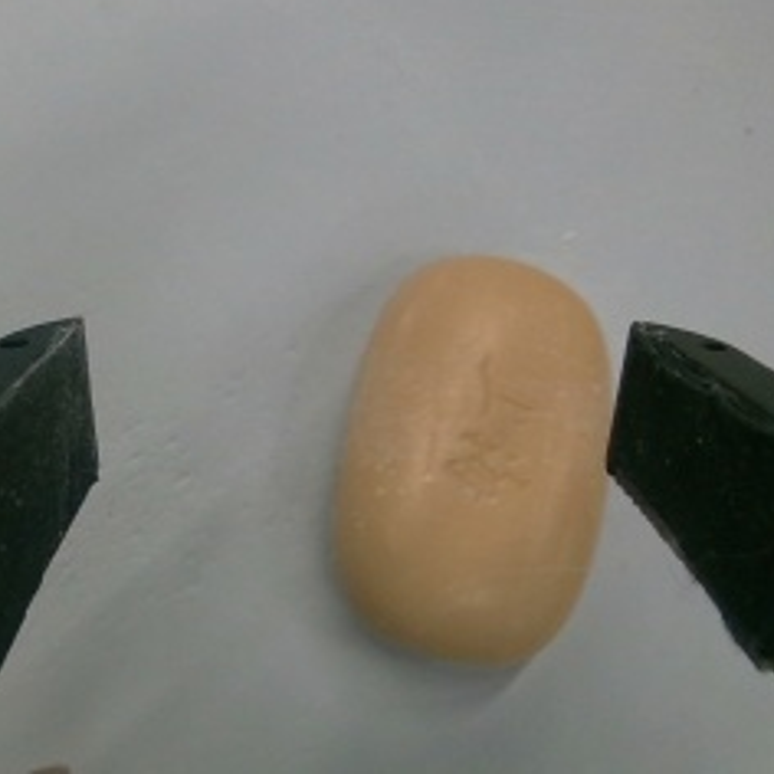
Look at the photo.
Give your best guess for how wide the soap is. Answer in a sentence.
I'd say 57mm.

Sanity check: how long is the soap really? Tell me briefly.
Approximately 91mm.

